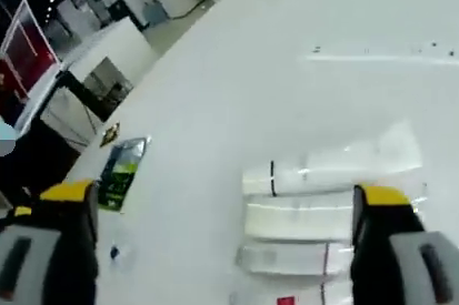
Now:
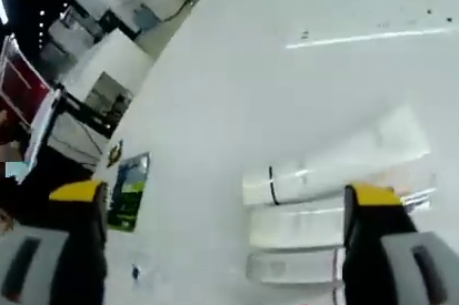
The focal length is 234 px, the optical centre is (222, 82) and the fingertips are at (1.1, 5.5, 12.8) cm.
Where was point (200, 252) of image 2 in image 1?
[192, 239]
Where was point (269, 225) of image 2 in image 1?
[267, 215]
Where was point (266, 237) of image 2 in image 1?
[262, 227]
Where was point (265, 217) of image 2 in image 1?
[262, 208]
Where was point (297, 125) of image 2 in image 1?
[297, 126]
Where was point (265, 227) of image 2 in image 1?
[262, 217]
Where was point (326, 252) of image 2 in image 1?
[318, 245]
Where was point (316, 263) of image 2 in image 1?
[307, 255]
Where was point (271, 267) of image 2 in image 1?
[263, 257]
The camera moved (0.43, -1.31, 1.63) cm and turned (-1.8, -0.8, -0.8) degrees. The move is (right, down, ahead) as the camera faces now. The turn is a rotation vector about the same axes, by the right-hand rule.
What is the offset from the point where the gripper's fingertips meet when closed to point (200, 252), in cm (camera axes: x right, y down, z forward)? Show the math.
Same point in image 1: (192, 239)
Lens distortion: too large to triangulate
Estimated depth ≈ 21.3 cm
Right of the camera ≈ -2.5 cm
Down from the camera ≈ 19.3 cm
From the fingertips = (right, down, depth) - fingertips = (-2.5, 19.3, 21.3) - (1.1, 5.5, 12.8) = (-3.6, 13.8, 8.5) cm
Is that point where the fingertips would close? no
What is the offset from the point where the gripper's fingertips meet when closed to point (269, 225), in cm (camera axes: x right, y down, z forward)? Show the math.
Same point in image 1: (267, 215)
Lens distortion: too large to triangulate
Estimated depth ≈ 18.6 cm
Right of the camera ≈ 4.4 cm
Down from the camera ≈ 13.4 cm
From the fingertips = (right, down, depth) - fingertips = (4.4, 13.4, 18.6) - (1.1, 5.5, 12.8) = (3.3, 7.9, 5.8) cm
Is that point where the fingertips would close? no
